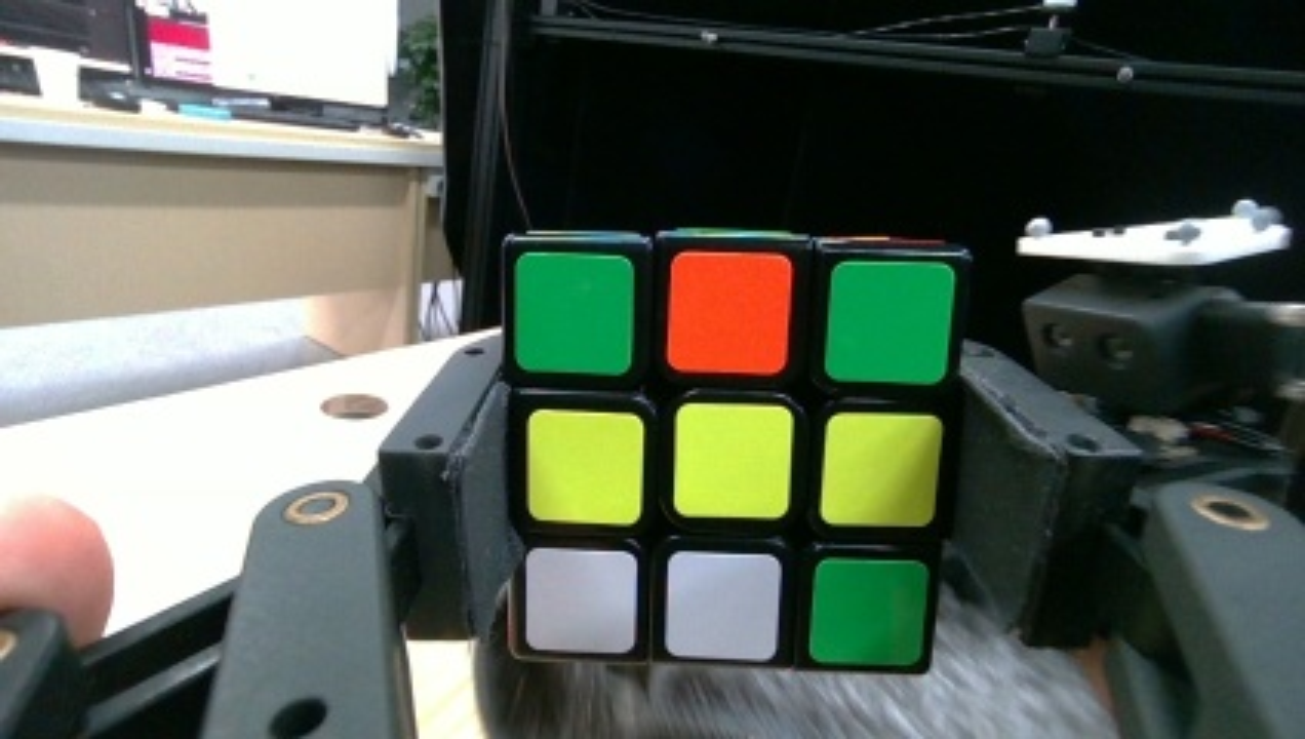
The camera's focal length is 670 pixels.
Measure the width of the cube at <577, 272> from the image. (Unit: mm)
19 millimeters
